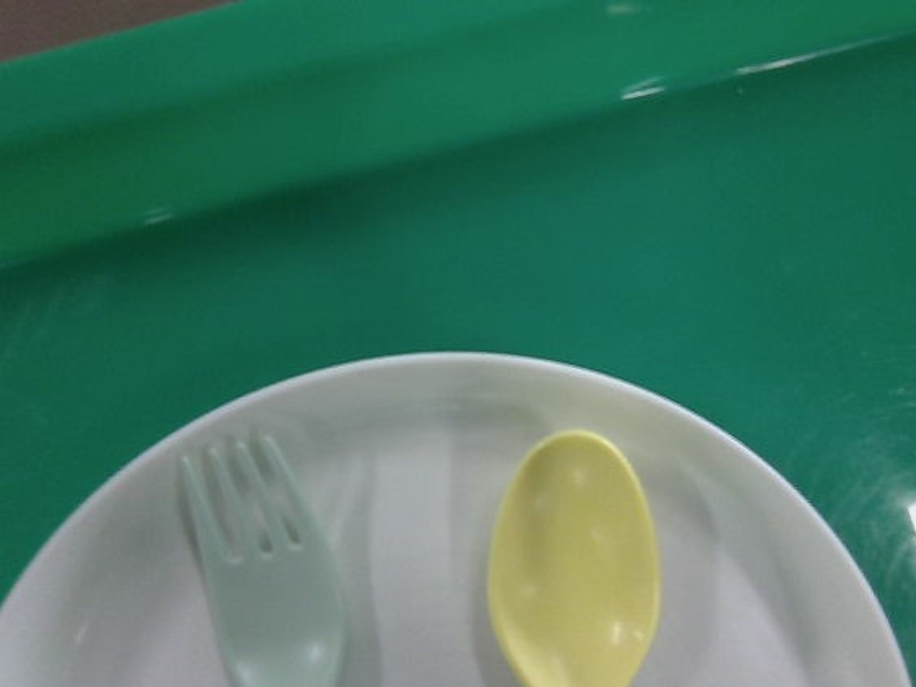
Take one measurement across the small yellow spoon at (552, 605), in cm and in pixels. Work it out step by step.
True size ≈ 3.2 cm
Edges: (490, 605), (658, 605)
Size in pixels = 658 - 490 = 168 px
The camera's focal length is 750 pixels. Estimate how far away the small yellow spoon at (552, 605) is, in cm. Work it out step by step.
Distance = focal length · true size / size in pixels = 750 · 3.2 / 168 = 14.3 cm
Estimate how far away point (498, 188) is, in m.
0.159
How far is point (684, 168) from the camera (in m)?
0.162
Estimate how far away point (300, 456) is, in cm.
14.7
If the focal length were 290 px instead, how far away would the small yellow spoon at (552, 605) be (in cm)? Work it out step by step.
Distance = focal length · true size / size in pixels = 290 · 3.2 / 168 = 5.5 cm
